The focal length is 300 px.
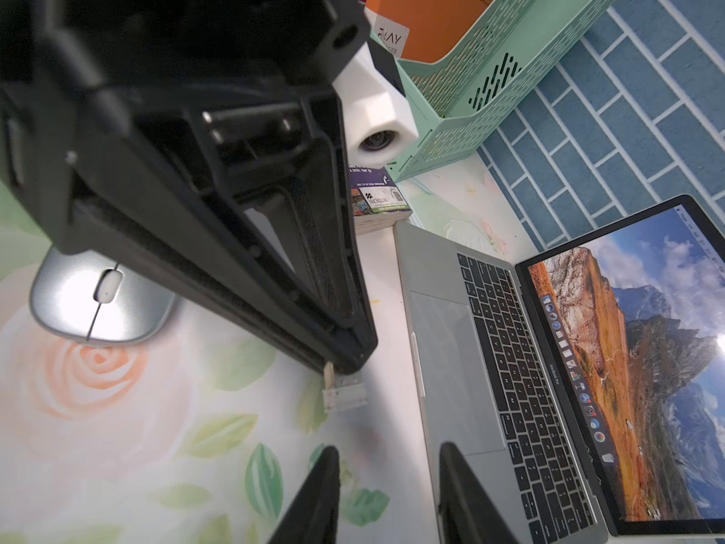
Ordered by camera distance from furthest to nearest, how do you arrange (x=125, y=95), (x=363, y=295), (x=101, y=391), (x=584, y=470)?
(x=584, y=470), (x=101, y=391), (x=363, y=295), (x=125, y=95)

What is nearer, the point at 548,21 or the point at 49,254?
the point at 49,254

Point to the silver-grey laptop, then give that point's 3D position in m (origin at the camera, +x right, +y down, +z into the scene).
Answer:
(554, 376), at (0.245, 0.124, 0.369)

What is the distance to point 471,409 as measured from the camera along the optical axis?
275 mm

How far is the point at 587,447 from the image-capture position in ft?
1.067

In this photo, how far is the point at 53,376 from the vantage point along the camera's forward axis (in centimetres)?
15.6

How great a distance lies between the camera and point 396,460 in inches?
8.68

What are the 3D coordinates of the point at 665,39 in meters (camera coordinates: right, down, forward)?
(0.423, -0.302, 0.408)

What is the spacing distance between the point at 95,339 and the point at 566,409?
1.459 ft

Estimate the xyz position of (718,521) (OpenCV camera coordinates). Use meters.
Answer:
(0.323, 0.211, 0.249)

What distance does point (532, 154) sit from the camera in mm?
553

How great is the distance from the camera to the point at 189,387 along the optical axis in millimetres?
180

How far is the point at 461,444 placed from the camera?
0.251 metres

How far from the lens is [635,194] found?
455 mm

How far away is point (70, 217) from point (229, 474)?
0.149 metres

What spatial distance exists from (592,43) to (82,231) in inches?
25.74

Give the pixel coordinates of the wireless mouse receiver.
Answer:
[344, 395]

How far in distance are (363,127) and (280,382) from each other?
160 mm

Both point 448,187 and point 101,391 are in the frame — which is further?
point 448,187
